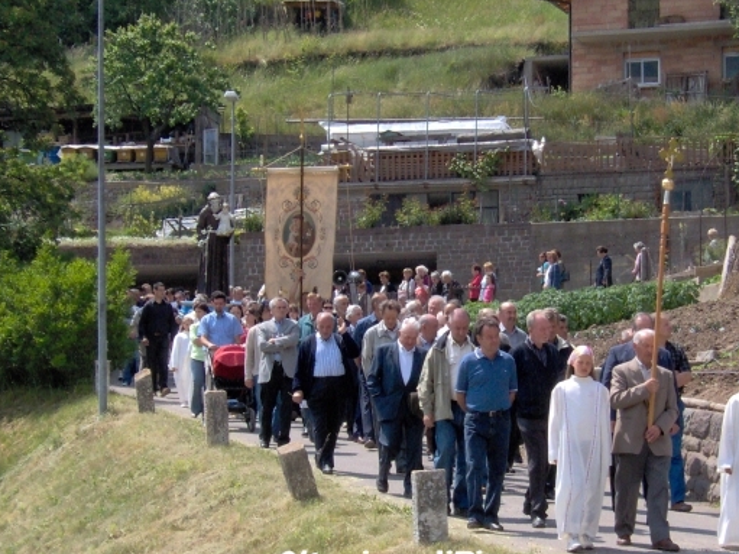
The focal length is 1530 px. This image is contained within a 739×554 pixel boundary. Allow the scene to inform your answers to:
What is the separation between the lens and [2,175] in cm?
3163

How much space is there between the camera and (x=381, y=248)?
39.8m

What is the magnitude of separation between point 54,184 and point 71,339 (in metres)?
7.21

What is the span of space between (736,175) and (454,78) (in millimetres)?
19824

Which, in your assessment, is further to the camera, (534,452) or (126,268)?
(126,268)

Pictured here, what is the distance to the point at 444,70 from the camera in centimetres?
5766

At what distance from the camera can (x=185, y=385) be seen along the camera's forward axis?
23533 mm

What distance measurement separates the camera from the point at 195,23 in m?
68.4

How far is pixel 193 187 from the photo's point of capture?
46906mm

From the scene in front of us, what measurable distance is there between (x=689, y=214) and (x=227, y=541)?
86.8 ft

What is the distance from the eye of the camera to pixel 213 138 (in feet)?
171

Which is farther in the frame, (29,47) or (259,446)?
(29,47)

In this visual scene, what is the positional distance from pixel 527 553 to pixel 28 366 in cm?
1645

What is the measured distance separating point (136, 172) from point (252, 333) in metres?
32.6

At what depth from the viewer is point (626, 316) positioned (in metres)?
26.0

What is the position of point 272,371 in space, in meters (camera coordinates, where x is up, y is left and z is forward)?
(-1.10, 1.13, 17.87)

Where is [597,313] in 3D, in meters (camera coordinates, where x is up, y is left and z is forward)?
(-0.62, -3.92, 26.09)

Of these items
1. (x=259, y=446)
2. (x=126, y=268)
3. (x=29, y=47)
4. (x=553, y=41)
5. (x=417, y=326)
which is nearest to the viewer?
(x=417, y=326)

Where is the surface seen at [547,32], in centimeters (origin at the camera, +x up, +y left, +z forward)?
(1010, -735, 6299)

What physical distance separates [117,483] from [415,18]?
57295 millimetres

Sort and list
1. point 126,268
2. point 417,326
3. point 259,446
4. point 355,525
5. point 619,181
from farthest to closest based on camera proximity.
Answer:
1. point 619,181
2. point 126,268
3. point 259,446
4. point 417,326
5. point 355,525

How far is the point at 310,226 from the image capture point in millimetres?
24817
